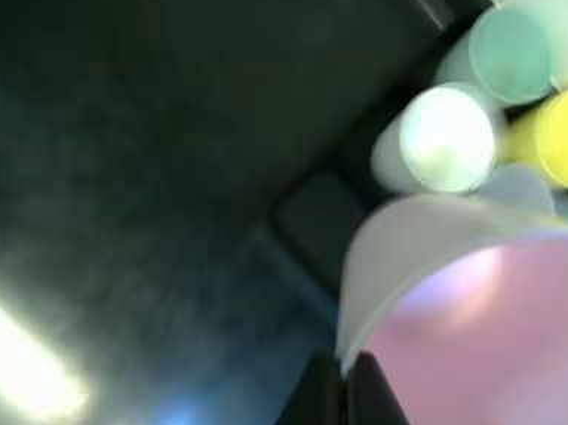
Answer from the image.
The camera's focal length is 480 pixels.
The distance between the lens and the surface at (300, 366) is 37.3 cm.
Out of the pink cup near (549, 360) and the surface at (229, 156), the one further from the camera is the surface at (229, 156).
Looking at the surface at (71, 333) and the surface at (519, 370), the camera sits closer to the surface at (519, 370).
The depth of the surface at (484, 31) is 34.3 cm.
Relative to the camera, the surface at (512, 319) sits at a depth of 14.7 cm.
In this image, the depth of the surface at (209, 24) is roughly 38.7 cm.
